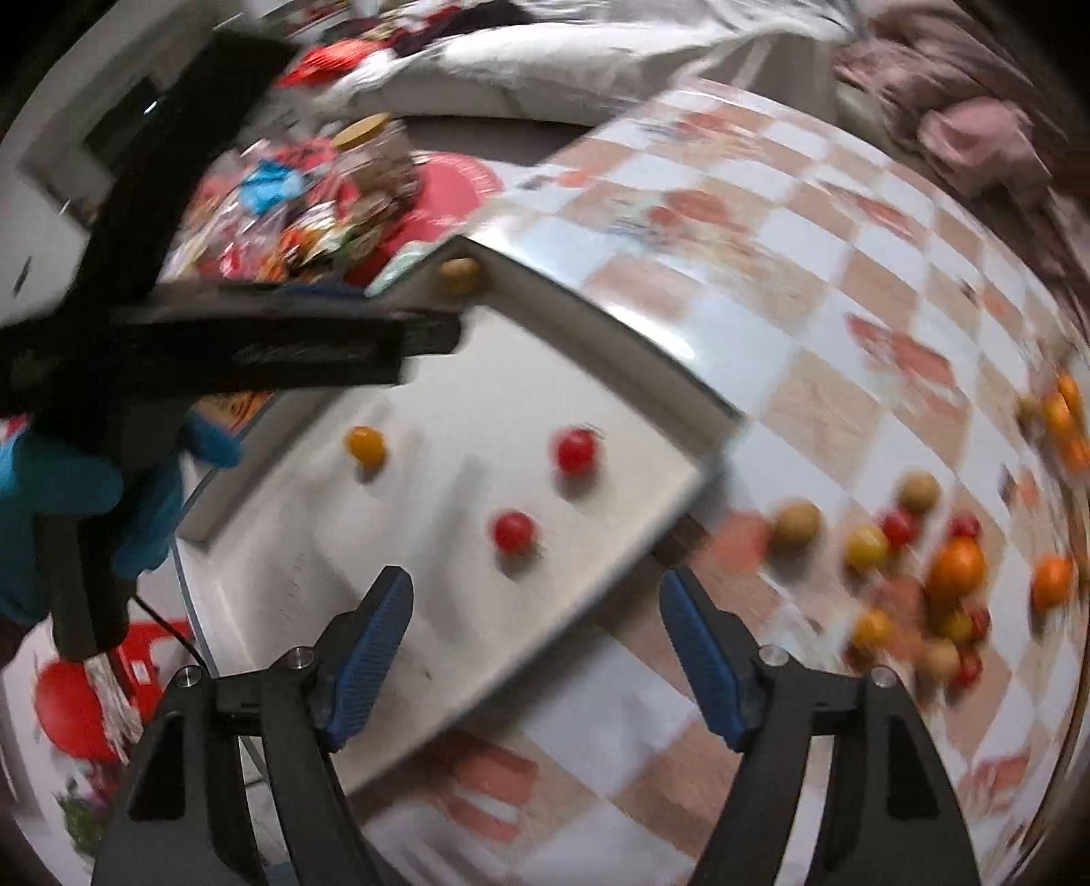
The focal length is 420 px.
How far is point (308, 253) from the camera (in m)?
0.518
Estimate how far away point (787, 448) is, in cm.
18.4
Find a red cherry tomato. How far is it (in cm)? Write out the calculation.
Location: (512, 530)
Edges: (492, 532), (535, 532)
Size in pixels = 535 - 492 = 43 px
Physical size ≈ 1.8 cm
Distance from the camera = focal length · physical size / size in pixels = 420 · 1.8 / 43 = 17.6 cm
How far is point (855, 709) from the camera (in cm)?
5.5
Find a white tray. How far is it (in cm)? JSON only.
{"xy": [285, 540], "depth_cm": 21.7}
